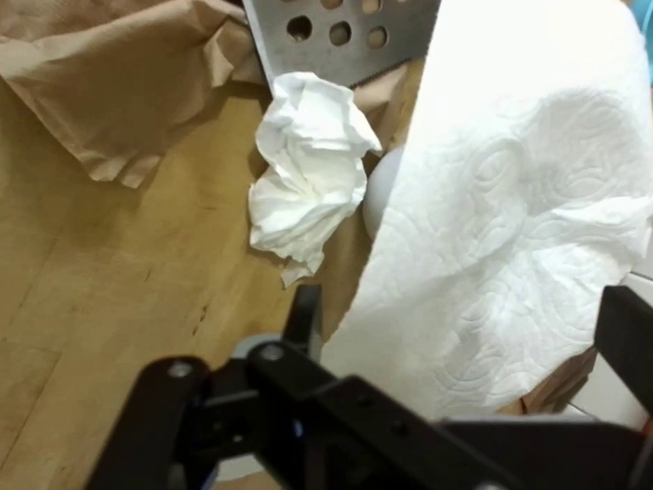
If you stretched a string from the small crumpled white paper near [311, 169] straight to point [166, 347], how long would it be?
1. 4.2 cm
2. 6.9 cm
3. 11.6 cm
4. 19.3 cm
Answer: 3. 11.6 cm
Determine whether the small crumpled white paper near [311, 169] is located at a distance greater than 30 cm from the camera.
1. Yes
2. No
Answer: 2. No
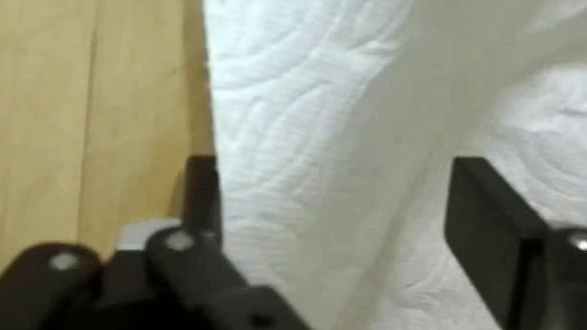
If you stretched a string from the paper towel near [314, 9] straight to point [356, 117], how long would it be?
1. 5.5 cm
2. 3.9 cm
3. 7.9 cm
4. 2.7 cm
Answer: 4. 2.7 cm
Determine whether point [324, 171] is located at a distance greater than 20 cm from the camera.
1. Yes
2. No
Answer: 2. No
